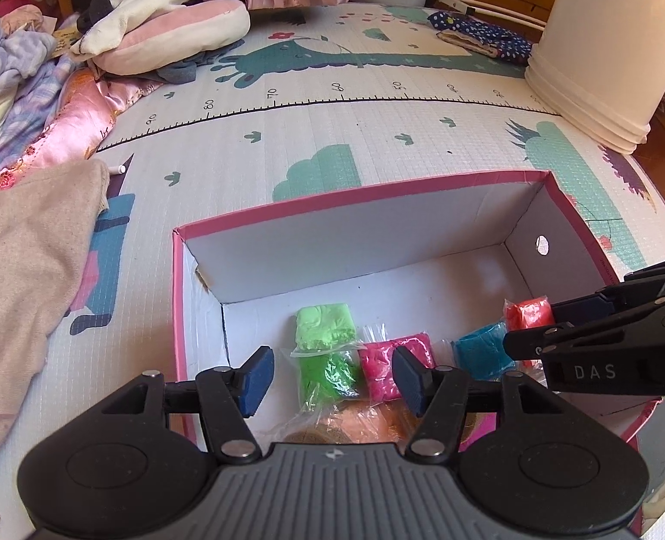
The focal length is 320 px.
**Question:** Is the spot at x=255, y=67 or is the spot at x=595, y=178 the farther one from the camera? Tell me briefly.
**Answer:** The spot at x=255, y=67.

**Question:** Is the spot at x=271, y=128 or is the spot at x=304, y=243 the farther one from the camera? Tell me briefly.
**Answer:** The spot at x=271, y=128.

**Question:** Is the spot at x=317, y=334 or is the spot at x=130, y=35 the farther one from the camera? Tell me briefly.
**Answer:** The spot at x=130, y=35.

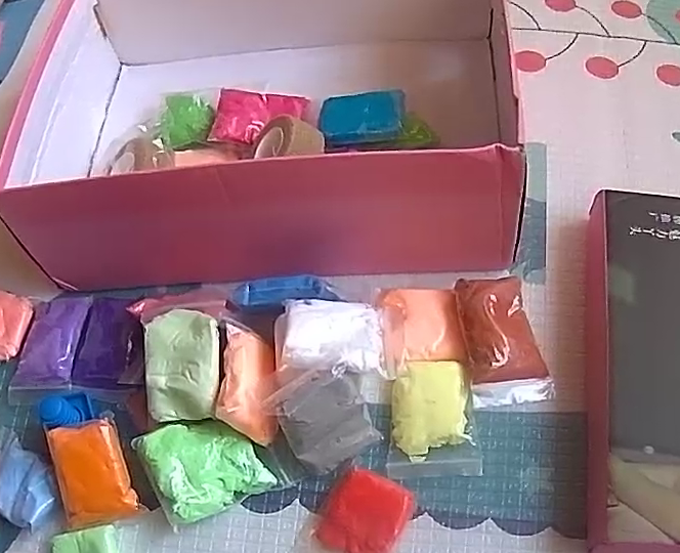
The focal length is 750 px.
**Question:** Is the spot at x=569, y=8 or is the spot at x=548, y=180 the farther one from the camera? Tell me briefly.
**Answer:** The spot at x=569, y=8.

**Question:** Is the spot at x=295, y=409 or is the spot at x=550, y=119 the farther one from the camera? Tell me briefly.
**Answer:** The spot at x=550, y=119.

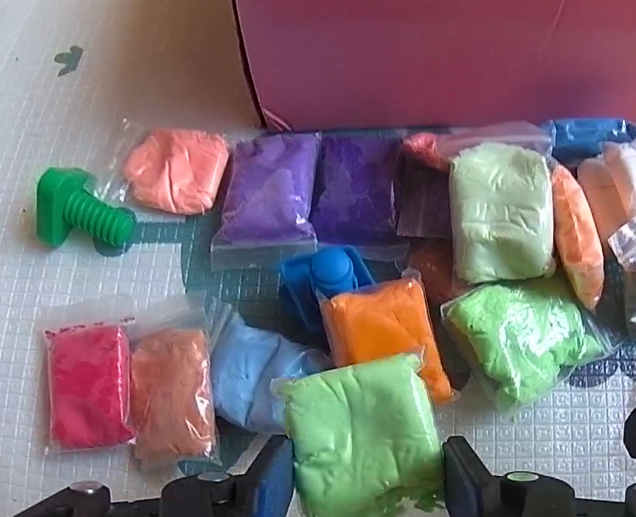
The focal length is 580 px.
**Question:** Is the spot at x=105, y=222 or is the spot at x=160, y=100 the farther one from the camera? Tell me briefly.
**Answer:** The spot at x=160, y=100.

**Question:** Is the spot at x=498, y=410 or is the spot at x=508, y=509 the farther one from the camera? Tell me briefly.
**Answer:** The spot at x=498, y=410.

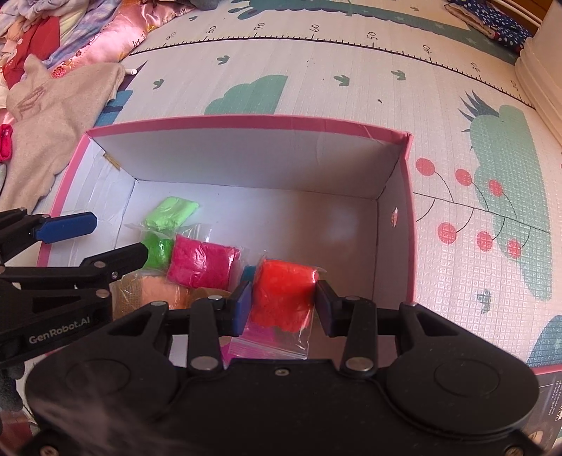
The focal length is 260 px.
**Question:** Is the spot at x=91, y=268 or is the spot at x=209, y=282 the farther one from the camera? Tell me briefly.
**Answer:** The spot at x=209, y=282.

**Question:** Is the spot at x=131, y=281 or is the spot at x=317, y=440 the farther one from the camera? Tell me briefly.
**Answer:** The spot at x=131, y=281.

